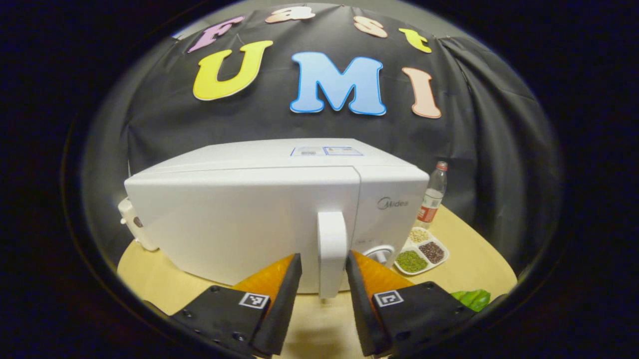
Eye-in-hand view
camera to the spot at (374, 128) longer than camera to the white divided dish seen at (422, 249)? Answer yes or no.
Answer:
yes
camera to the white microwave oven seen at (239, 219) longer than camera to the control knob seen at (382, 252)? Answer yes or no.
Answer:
no
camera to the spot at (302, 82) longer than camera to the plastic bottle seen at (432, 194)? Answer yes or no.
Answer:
yes
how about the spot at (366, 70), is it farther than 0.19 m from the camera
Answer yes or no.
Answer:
yes
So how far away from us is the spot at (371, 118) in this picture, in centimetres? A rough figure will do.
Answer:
52 cm
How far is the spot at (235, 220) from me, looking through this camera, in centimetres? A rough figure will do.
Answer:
13 cm
